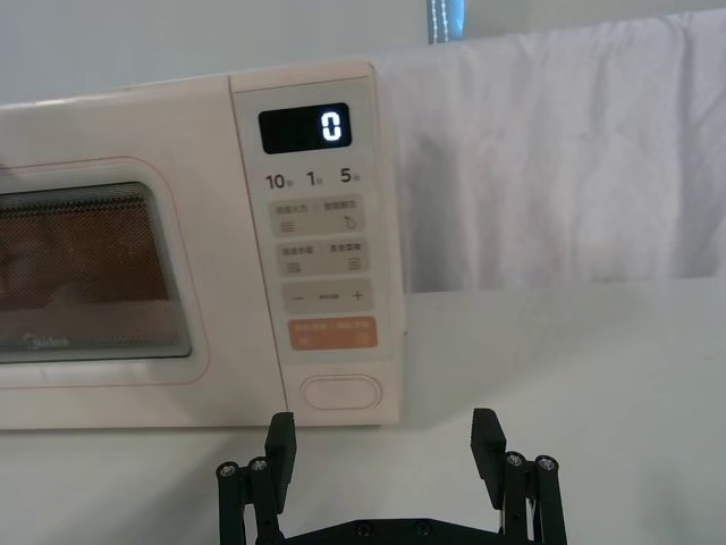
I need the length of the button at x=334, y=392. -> Maybe 57 millimeters.
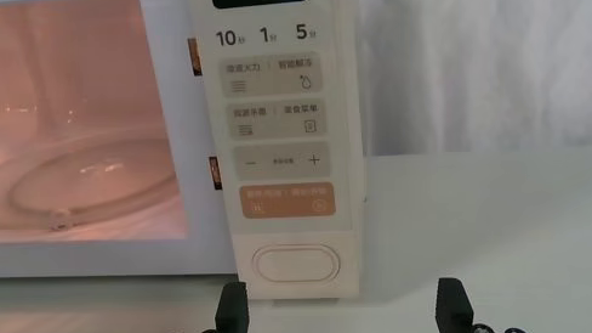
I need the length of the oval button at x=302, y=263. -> Maybe 56 millimeters.
